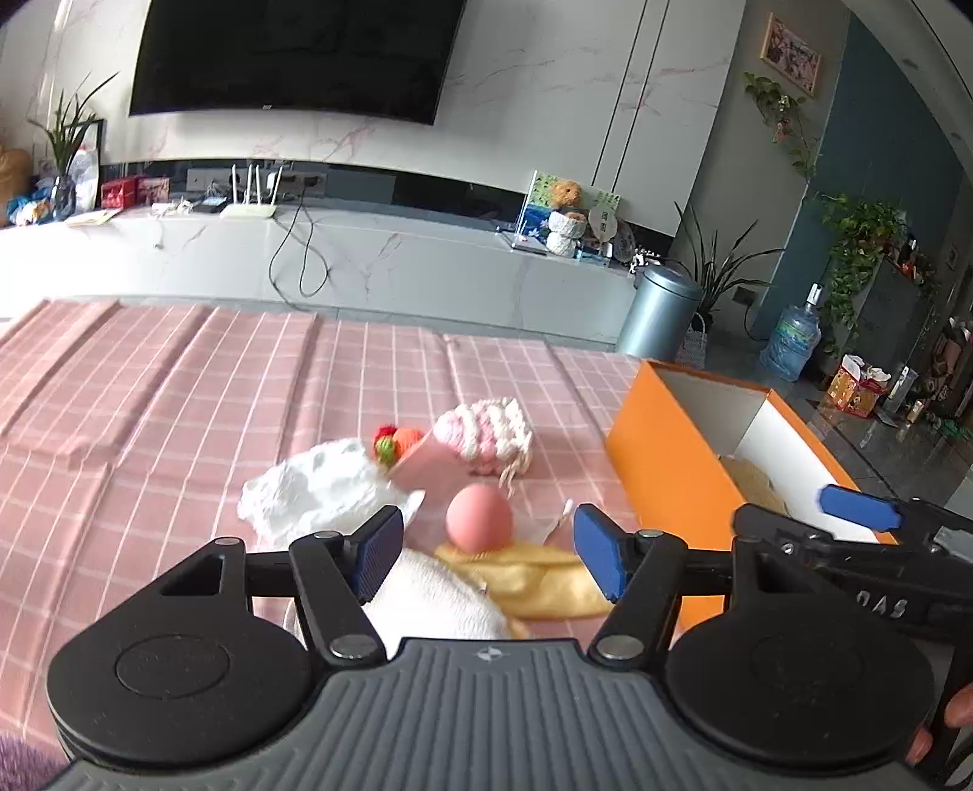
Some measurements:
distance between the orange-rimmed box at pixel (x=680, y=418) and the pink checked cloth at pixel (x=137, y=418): 20.5 inches
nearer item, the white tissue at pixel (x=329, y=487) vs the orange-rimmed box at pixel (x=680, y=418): the white tissue
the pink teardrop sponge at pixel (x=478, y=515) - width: 2.0 inches
